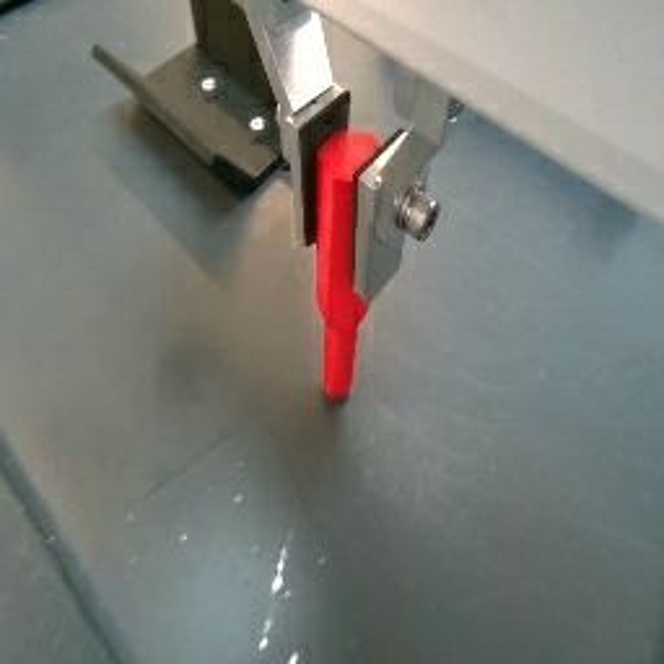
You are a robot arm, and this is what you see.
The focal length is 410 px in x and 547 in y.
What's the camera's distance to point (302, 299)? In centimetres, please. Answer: Close to 23.2 centimeters.
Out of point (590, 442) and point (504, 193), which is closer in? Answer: Going with point (590, 442).
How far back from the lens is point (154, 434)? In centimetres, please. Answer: Estimated at 19.7 centimeters.
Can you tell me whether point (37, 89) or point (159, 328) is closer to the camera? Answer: point (159, 328)
